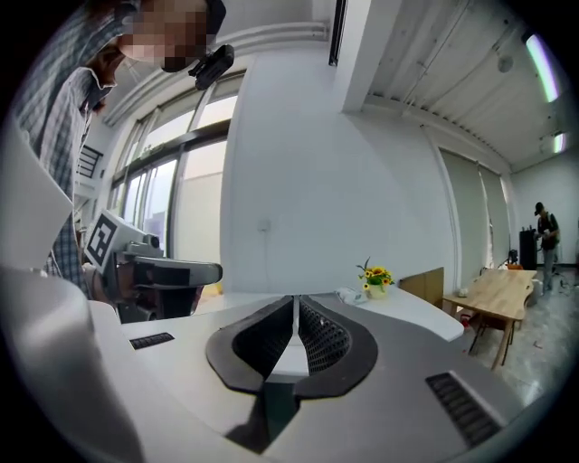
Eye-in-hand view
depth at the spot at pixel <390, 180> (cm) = 102.6
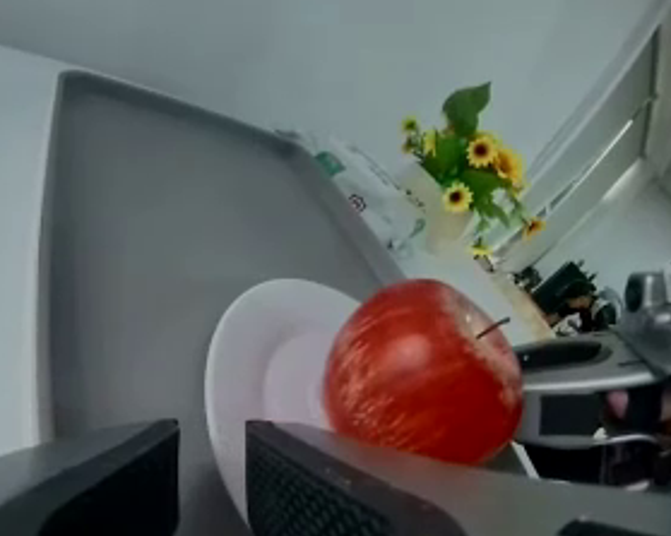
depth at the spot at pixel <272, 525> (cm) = 9.4
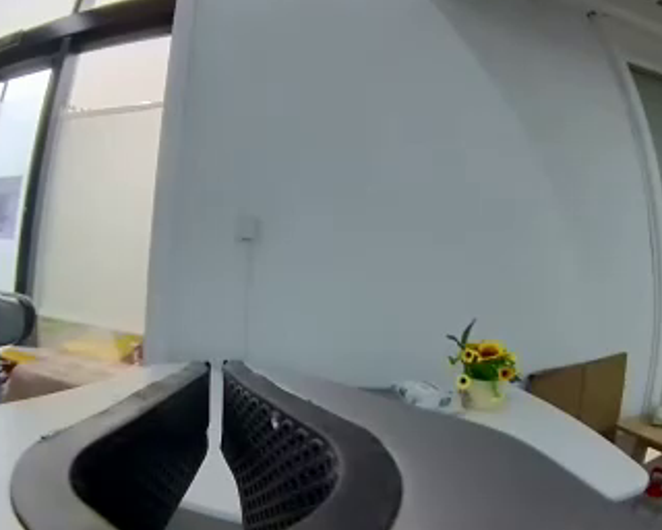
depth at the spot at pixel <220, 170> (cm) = 107.1
